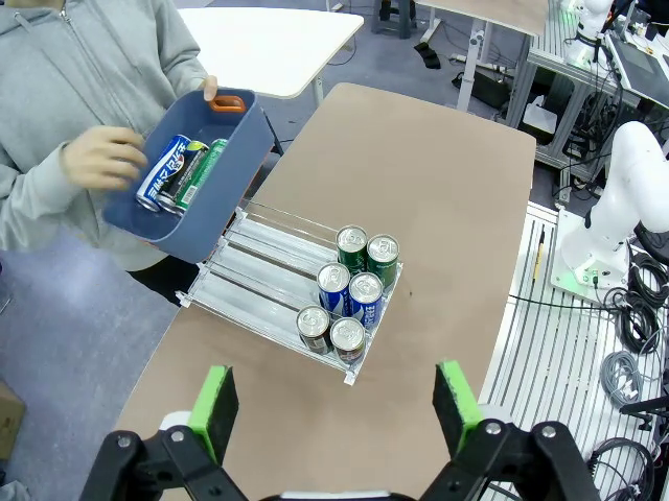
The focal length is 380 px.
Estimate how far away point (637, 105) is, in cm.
125.5
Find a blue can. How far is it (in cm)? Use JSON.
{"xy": [170, 162], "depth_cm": 56.7}
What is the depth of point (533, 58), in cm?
137.5
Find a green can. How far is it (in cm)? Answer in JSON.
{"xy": [351, 237], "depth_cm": 61.0}
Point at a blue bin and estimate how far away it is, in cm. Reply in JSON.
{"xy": [189, 237], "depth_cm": 51.7}
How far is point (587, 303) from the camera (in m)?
0.800
